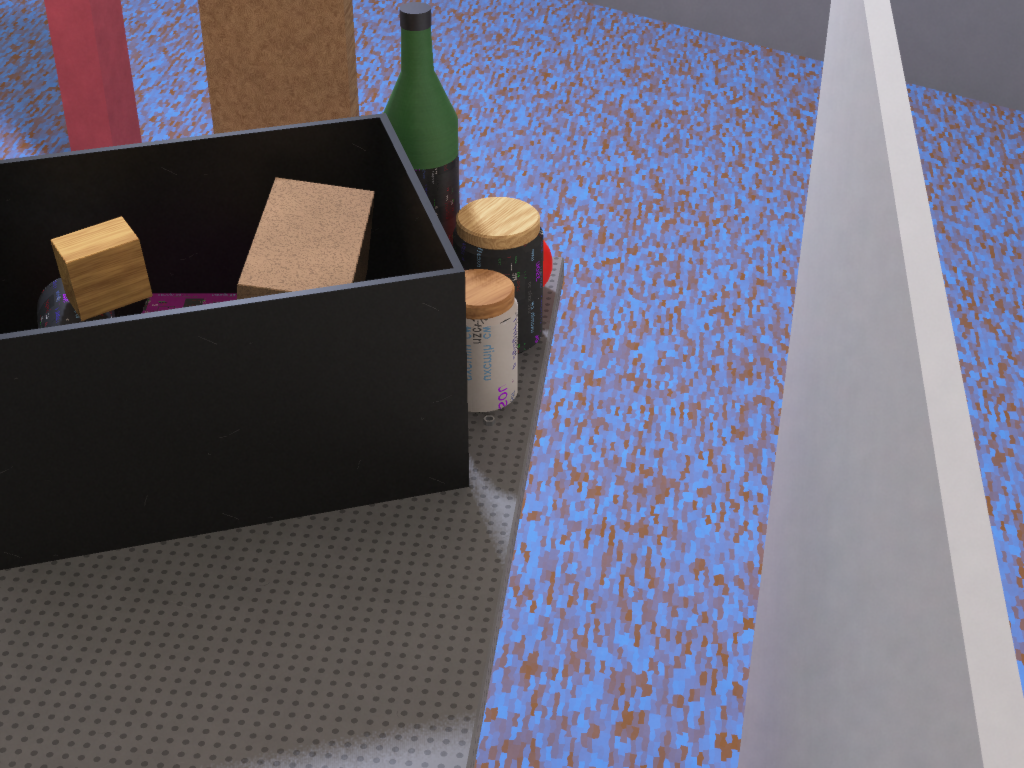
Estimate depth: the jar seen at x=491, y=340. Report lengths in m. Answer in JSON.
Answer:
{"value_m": 1.4}
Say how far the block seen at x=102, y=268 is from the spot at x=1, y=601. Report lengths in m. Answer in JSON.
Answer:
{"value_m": 0.3}
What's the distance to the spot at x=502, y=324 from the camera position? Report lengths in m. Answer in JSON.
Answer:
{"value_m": 1.4}
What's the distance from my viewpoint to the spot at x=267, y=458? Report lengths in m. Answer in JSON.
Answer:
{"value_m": 1.3}
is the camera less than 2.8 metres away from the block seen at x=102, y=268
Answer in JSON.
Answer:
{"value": true}
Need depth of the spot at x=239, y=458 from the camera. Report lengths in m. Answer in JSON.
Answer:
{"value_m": 1.3}
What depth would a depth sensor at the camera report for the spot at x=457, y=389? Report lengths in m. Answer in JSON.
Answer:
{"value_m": 1.3}
